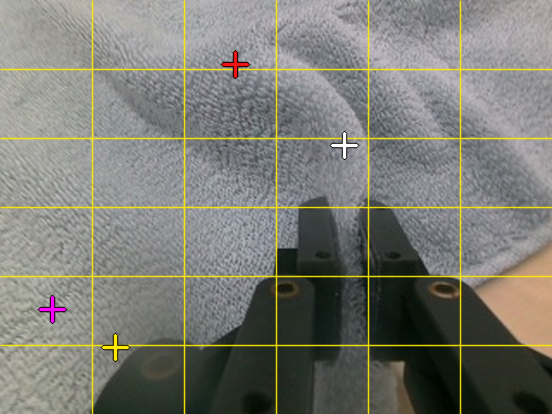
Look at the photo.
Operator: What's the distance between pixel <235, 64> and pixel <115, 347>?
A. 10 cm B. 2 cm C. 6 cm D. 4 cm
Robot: A
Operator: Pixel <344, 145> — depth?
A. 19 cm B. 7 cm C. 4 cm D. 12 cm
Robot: D
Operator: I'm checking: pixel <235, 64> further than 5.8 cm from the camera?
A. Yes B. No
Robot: A
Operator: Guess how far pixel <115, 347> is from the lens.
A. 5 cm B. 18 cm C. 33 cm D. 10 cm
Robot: D
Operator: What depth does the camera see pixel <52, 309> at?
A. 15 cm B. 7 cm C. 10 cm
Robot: C
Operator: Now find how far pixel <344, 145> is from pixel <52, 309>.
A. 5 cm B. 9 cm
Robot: B
